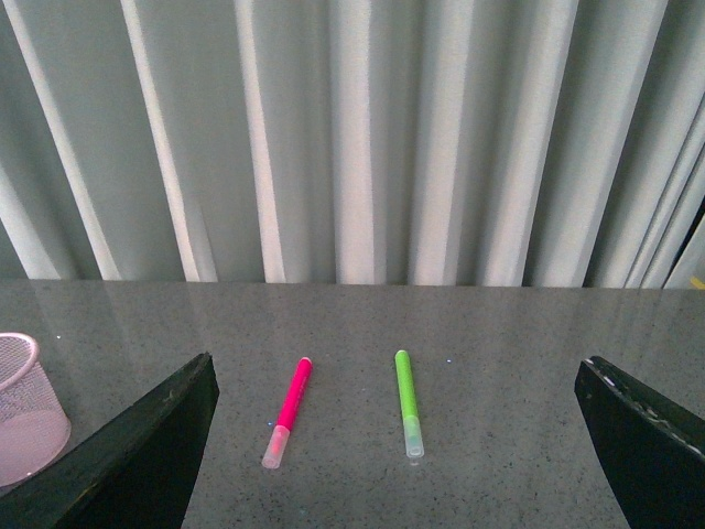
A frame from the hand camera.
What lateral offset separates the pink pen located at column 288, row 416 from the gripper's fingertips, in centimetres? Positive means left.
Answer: 7.1
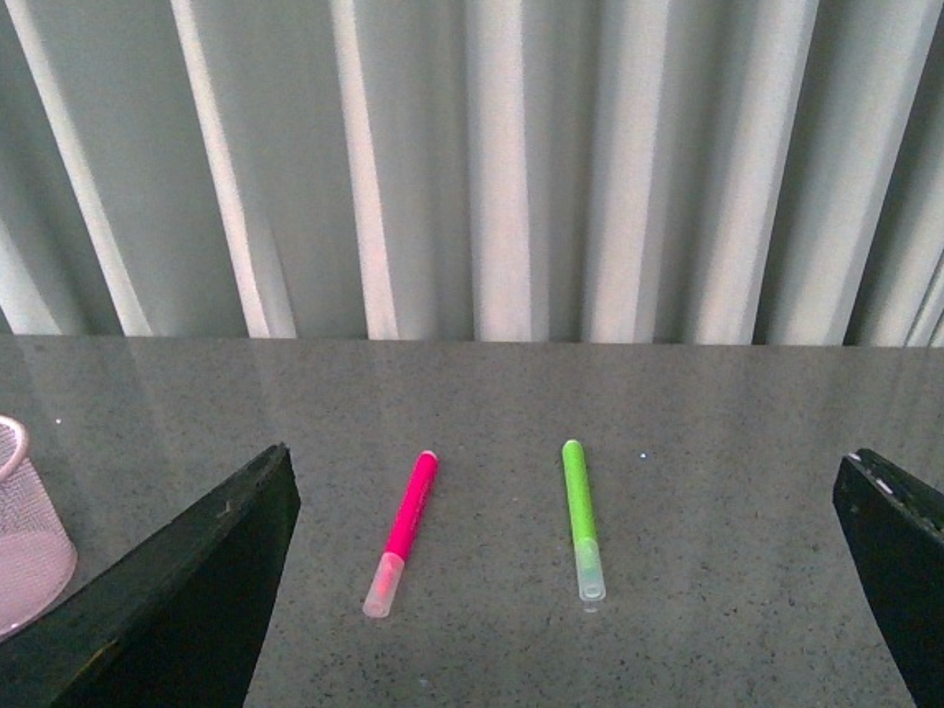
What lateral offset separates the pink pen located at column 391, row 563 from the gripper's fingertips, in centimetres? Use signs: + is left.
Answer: 7.6
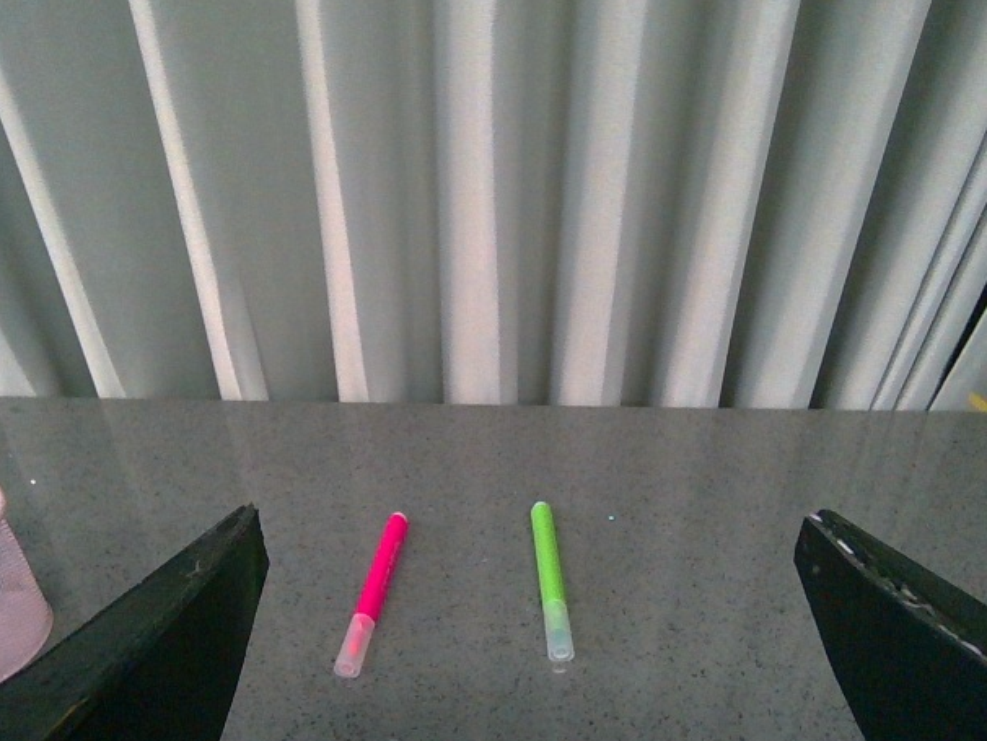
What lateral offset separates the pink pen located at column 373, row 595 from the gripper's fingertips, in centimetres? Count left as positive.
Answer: 7.0
